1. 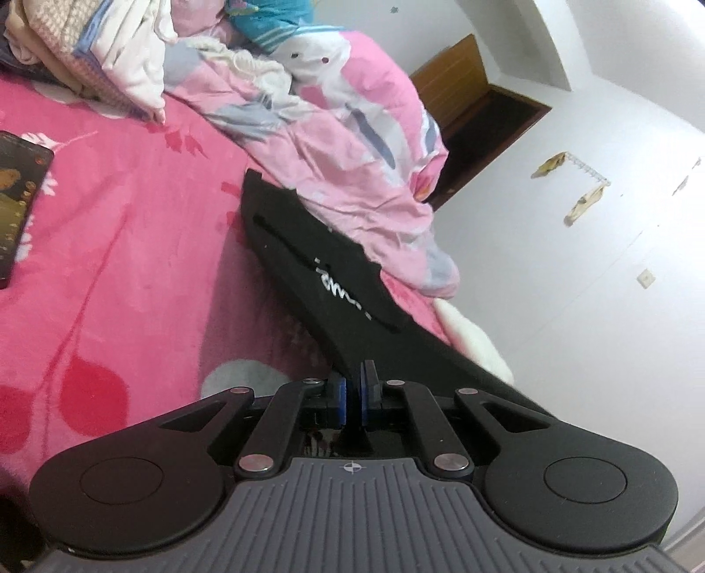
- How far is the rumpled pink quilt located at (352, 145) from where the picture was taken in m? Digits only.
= 0.805
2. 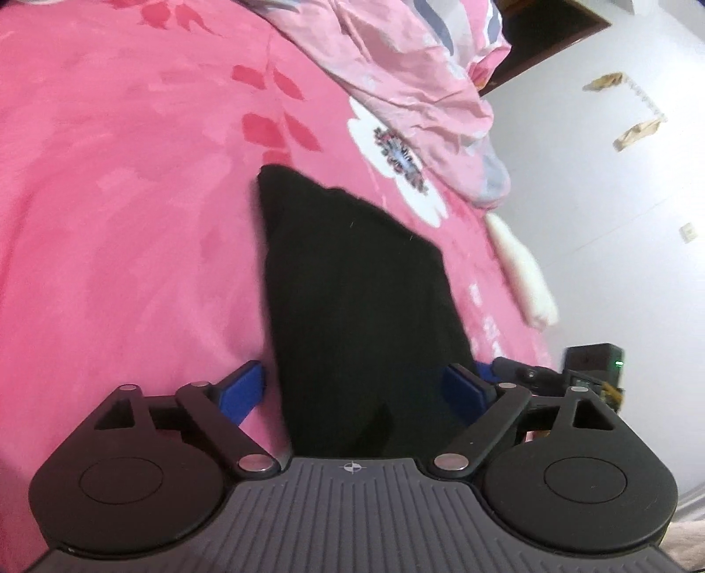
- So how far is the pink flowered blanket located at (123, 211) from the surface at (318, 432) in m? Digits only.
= 0.136
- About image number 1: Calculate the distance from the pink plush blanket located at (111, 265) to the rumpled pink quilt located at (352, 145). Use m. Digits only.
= 0.723
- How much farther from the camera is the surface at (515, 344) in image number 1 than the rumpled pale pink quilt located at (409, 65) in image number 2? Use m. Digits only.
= 1.123
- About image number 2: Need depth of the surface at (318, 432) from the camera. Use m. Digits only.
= 0.145
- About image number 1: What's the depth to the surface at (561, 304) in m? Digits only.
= 1.548
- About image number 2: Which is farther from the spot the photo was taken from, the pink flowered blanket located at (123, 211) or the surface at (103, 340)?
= pink flowered blanket located at (123, 211)
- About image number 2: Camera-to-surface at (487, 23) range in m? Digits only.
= 0.642
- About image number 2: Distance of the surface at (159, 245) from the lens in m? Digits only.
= 0.129
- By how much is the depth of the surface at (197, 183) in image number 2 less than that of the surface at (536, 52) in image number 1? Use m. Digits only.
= 1.740
